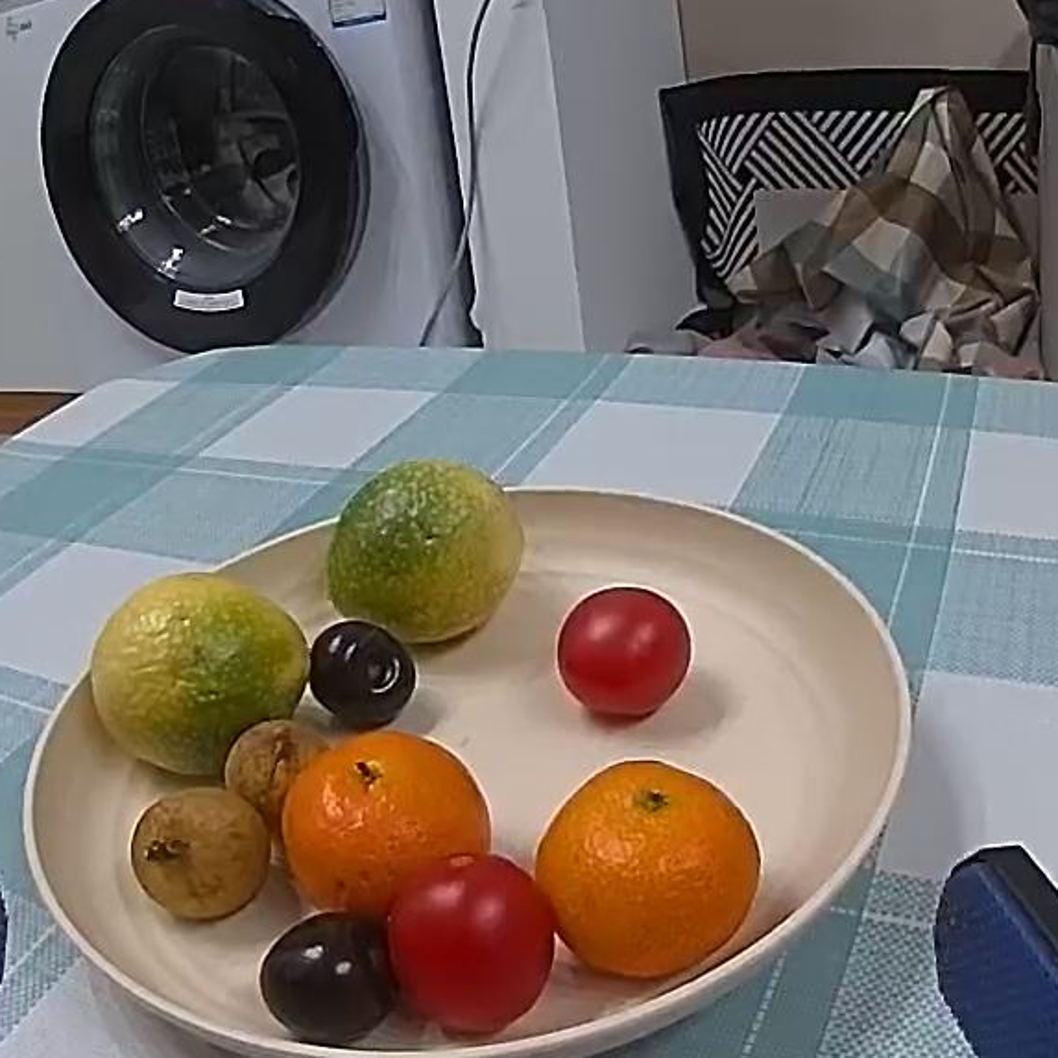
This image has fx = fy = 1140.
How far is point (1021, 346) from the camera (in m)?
1.215
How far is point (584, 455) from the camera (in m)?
0.390
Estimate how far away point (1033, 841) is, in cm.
20.0
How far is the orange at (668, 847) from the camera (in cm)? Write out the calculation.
True size ≈ 3.6 cm
Edge pixels: (569, 947), (723, 793)
Size in pixels = √((723 - 569)² + (947 - 793)²) = 218 px
Depth = focal length × true size / size in pixels = 1140 × 3.6 / 218 = 18.8 cm
